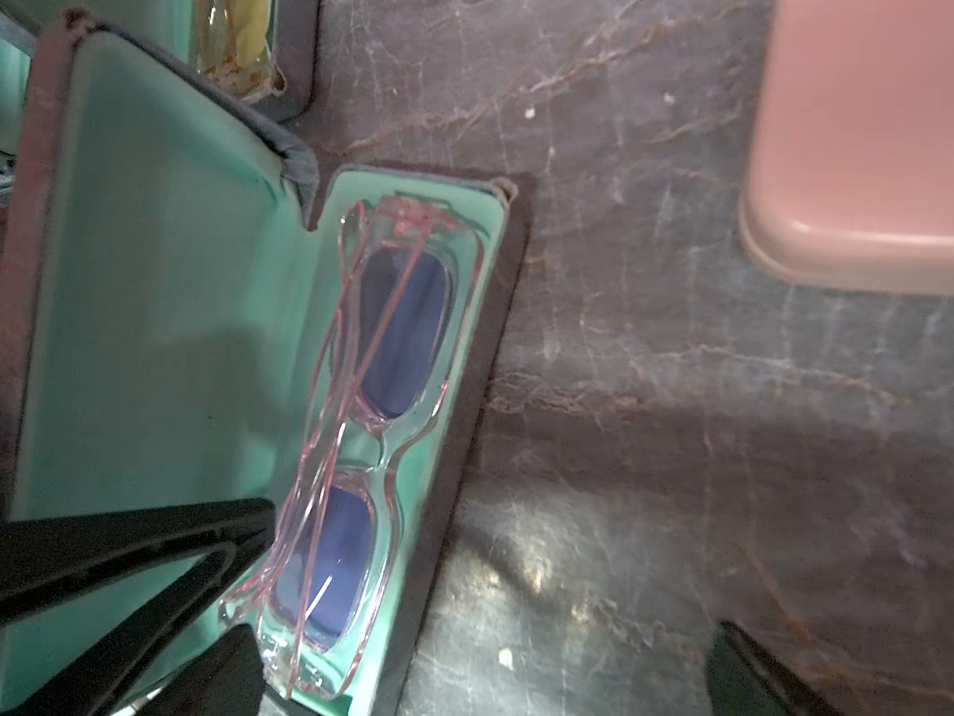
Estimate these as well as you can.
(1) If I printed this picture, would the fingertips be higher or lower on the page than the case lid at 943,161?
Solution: The fingertips are lower in the picture.
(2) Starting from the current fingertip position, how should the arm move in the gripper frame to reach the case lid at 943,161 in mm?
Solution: Approximately 72 mm to the right, 87 mm up and 16 mm forward.
